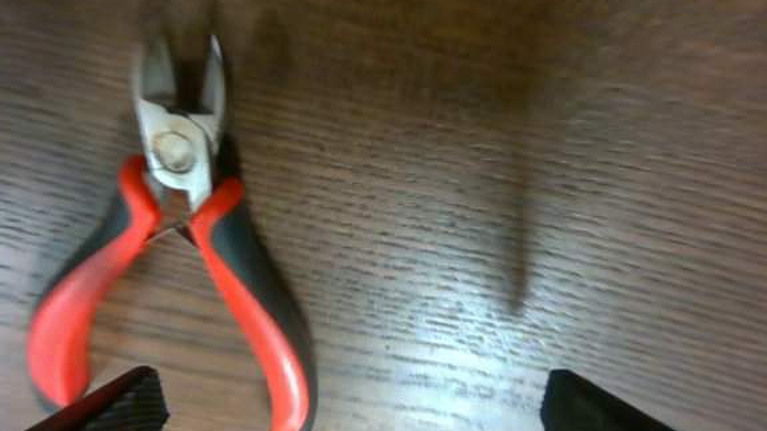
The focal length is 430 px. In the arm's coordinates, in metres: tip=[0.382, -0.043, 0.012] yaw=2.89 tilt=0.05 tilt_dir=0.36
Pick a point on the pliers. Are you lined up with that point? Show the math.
Pliers: pixel (182, 131)
Going straight down, the gripper lands at: (351, 330)
Error right in the picture ~ -0.032 m
Error up in the picture ~ 0.054 m
Picture right, in the arm's axes = (cos(yaw), sin(yaw)) = (cos(2.89), sin(2.89)) = (-0.969, 0.249)
Picture up, in the arm's axes = (-sin(yaw), cos(yaw)) = (-0.249, -0.969)
Move = error right * picture right + error up * picture up = -0.032 * (-0.969, 0.249) + 0.054 * (-0.249, -0.969) = (0.018, -0.060) m
Goal = tip + move = (0.382, -0.043) + (0.018, -0.060) = (0.400, -0.103) m
Length of the move = sqrt(0.018**2 + (-0.060)**2) = 0.063 m
Lined up (within 0.02 m)? 0.063 >= 0.02, so no
